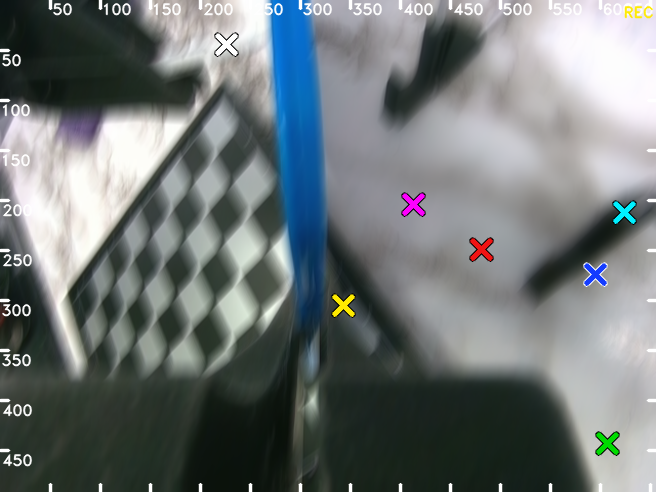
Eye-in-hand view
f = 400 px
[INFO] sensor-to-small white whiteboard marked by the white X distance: 7.2 in
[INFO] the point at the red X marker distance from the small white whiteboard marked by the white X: 7.1 in
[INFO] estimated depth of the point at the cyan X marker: 6.8 in
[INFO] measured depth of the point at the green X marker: 8.0 in
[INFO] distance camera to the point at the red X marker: 9.6 in
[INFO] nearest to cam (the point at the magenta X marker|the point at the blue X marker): the point at the blue X marker
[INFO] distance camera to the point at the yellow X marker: 10.5 in
